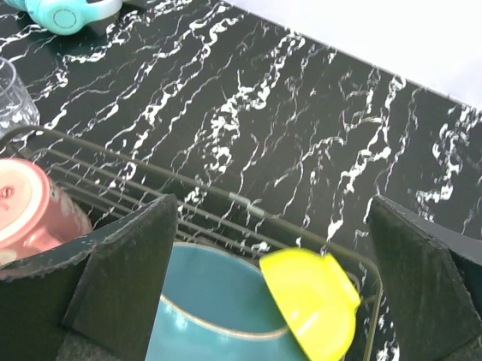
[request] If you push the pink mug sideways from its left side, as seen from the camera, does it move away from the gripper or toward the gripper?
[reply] toward the gripper
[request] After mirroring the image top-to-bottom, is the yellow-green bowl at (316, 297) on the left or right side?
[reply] right
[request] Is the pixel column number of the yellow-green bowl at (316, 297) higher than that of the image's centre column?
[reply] yes
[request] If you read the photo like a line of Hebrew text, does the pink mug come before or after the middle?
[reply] after
